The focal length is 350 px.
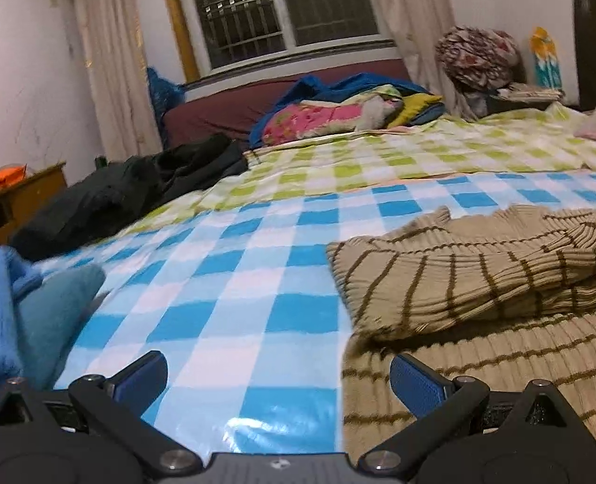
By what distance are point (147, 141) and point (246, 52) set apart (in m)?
0.961

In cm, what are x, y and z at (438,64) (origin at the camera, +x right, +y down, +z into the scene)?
(85.3, -108.8, 180.9)

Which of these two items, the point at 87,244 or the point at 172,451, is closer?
the point at 172,451

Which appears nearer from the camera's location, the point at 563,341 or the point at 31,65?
the point at 563,341

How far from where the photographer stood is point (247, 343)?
246 millimetres

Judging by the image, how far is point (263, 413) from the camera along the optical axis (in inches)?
7.11

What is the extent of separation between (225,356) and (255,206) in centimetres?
37.3

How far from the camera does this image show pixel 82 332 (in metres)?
0.312

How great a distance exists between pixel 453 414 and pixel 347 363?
0.130m

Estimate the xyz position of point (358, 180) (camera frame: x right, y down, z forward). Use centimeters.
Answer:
(10.9, -11.0, 61.4)

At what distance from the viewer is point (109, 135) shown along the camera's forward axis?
6.539 ft

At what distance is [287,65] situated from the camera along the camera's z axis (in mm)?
2086

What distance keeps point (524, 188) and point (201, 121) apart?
6.724ft

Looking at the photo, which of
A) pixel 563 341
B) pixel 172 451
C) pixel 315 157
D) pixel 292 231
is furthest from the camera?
pixel 315 157

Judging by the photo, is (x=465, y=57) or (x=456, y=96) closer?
(x=465, y=57)

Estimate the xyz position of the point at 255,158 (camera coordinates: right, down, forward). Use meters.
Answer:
(-0.132, -0.265, 1.085)

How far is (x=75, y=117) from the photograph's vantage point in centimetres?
192.1

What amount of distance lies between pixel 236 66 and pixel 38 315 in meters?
2.297

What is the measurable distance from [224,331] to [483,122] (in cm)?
115.1

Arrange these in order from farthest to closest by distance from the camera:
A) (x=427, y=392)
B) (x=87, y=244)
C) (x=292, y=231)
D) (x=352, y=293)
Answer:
(x=87, y=244), (x=292, y=231), (x=352, y=293), (x=427, y=392)

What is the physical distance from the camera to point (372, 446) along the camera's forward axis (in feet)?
0.494

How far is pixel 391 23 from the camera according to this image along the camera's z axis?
1786 mm

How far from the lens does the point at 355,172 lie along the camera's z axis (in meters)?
0.667
